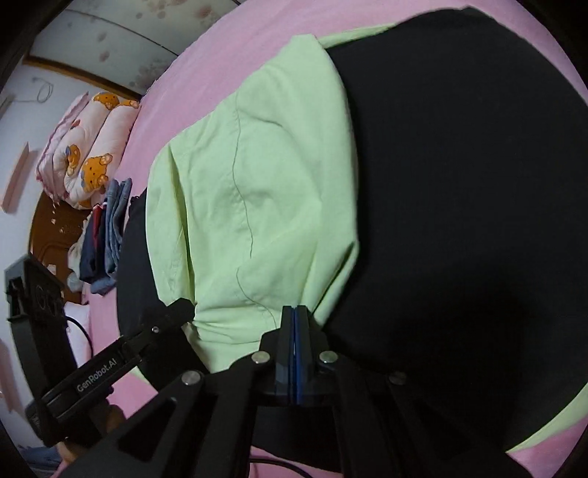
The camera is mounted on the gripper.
the surface at column 262, row 229 distance from viewpoint ... 135 millimetres.
the surface at column 187, row 331 distance from viewpoint ... 157 millimetres.
the surface at column 168, row 146 distance from viewpoint ... 218 millimetres.
the surface at column 296, row 109 distance from viewpoint ... 118 millimetres.
